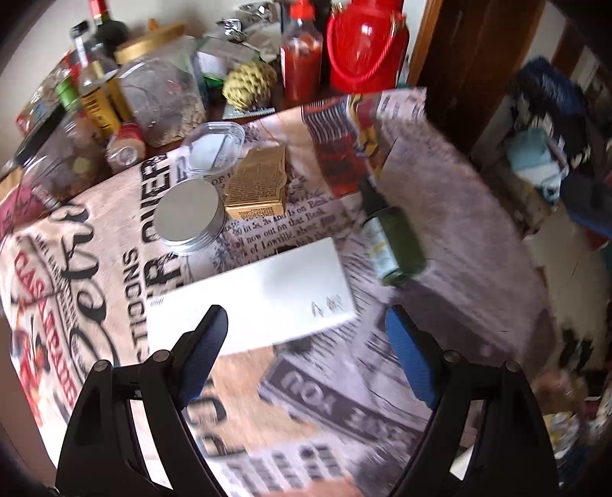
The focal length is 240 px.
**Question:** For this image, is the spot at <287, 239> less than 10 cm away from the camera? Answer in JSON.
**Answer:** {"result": false}

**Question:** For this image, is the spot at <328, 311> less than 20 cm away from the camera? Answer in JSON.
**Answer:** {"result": true}

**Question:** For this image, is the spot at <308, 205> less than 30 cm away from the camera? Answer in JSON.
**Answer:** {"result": true}

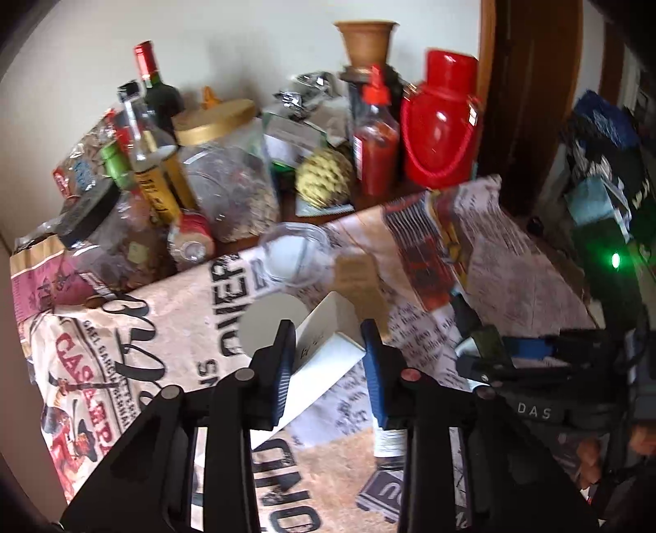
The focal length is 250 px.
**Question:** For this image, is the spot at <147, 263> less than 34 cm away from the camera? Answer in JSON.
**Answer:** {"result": true}

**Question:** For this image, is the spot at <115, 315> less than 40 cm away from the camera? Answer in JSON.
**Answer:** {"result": true}

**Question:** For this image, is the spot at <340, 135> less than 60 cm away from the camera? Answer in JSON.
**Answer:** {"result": true}

